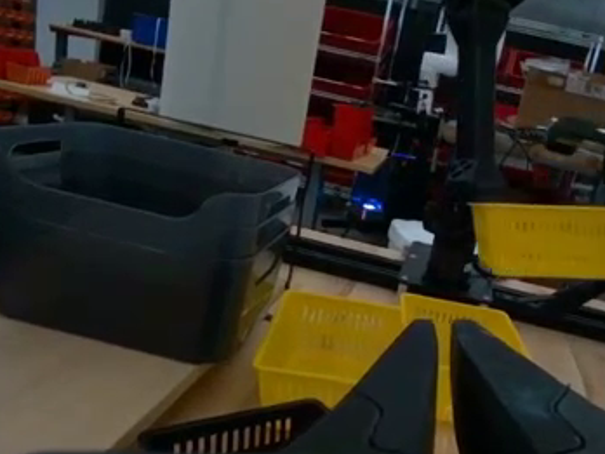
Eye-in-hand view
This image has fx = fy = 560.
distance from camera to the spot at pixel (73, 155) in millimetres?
about 510 millimetres
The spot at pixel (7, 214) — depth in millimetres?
about 416 millimetres
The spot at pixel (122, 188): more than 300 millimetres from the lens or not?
yes
